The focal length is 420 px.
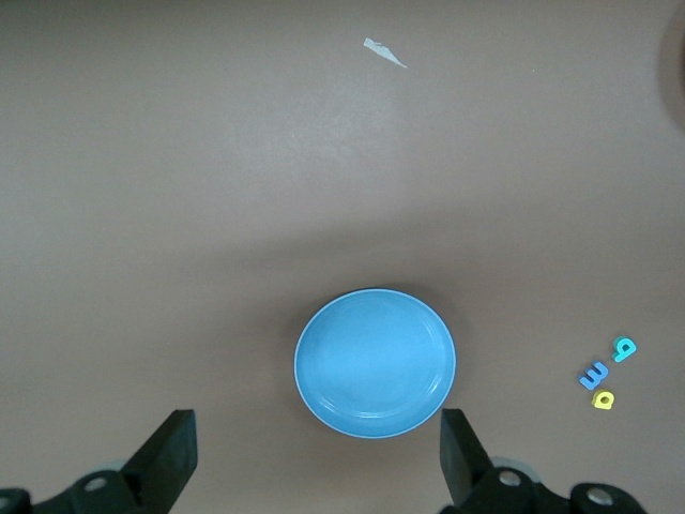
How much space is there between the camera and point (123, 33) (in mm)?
445

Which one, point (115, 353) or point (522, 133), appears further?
point (115, 353)

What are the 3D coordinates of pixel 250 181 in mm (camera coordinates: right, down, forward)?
(-110, -93, 481)

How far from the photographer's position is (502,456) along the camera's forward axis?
1.851 feet

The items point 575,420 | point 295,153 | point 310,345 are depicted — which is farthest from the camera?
point 575,420

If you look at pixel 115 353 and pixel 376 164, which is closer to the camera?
pixel 376 164

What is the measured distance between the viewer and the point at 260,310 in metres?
0.513

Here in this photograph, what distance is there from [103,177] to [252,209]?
17.4 cm

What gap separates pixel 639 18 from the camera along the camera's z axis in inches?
18.05

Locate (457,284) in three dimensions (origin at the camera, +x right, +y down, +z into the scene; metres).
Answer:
(0.138, 0.028, 0.514)

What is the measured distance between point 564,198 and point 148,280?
0.513 metres

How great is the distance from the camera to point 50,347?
20.23 inches

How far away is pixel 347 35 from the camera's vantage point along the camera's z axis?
1.486 ft

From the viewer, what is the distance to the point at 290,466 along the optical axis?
558 millimetres

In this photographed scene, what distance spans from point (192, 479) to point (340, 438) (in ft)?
0.690

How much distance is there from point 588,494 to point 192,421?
0.124 metres

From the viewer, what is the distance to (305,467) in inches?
22.01
